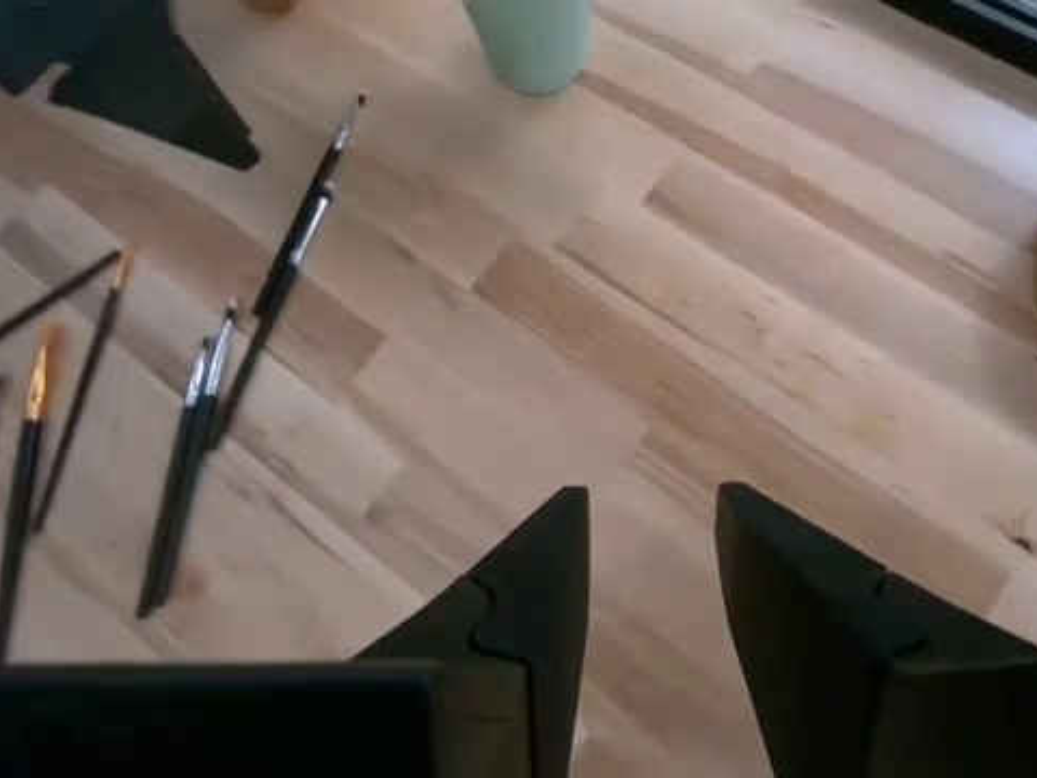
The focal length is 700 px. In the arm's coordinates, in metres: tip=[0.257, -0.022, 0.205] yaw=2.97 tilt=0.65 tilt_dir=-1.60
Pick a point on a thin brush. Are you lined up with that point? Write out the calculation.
Thin brush: at (130, 256)
Where the gripper would land if it went straight down: (671, 565)
Error right in the picture: about -0.292 m
Error up in the picture: about 0.166 m
Picture right, in the arm's axes = (cos(yaw), sin(yaw)) = (cos(2.97), sin(2.97)) = (-0.985, 0.171)
Picture up, in the arm's axes = (-sin(yaw), cos(yaw)) = (-0.171, -0.985)
Move = error right * picture right + error up * picture up = -0.292 * (-0.985, 0.171) + 0.166 * (-0.171, -0.985) = (0.259, -0.213) m
New position = tip + move = (0.257, -0.022) + (0.259, -0.213) = (0.516, -0.235) m
Length of the move = sqrt(0.259^2 + (-0.213)^2) = 0.335 m
Lined up (within 0.02 m)? 0.335 >= 0.02, so no
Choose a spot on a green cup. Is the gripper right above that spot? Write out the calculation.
Green cup: at (532, 31)
Where the gripper would land if it went straight down: (671, 565)
Error right in the picture: about -0.059 m
Error up in the picture: about 0.254 m
Picture right, in the arm's axes = (cos(yaw), sin(yaw)) = (cos(2.97), sin(2.97)) = (-0.985, 0.171)
Picture up, in the arm's axes = (-sin(yaw), cos(yaw)) = (-0.171, -0.985)
Move = error right * picture right + error up * picture up = -0.059 * (-0.985, 0.171) + 0.254 * (-0.171, -0.985) = (0.015, -0.260) m
New position = tip + move = (0.257, -0.022) + (0.015, -0.260) = (0.272, -0.282) m
Length of the move = sqrt(0.015^2 + (-0.260)^2) = 0.260 m
Lined up (within 0.02 m)? 0.260 >= 0.02, so no
